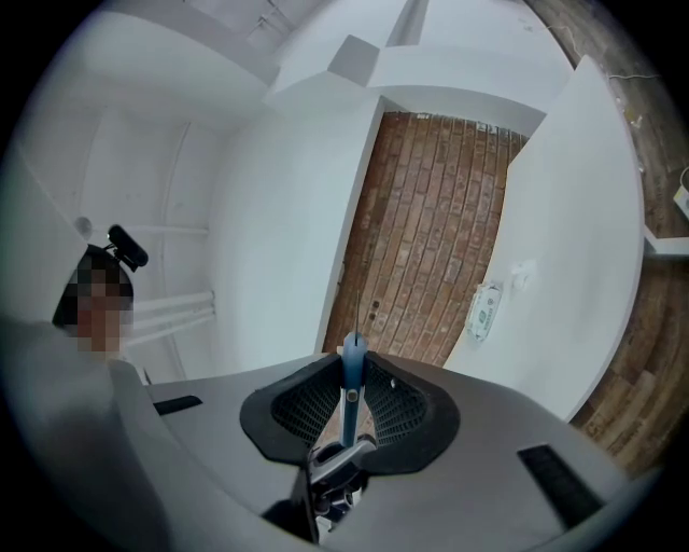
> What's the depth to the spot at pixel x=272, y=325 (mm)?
The spot at pixel x=272, y=325 sits about 986 millimeters away.
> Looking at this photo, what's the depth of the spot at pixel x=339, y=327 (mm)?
That's 925 millimeters.
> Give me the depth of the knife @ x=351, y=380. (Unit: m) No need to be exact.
Roughly 0.10 meters.
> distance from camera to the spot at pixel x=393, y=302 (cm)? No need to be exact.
Somewhere near 78 centimeters.
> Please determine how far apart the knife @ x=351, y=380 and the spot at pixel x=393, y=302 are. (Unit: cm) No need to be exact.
Estimated: 72 centimeters.
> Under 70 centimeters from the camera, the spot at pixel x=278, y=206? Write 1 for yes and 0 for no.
0
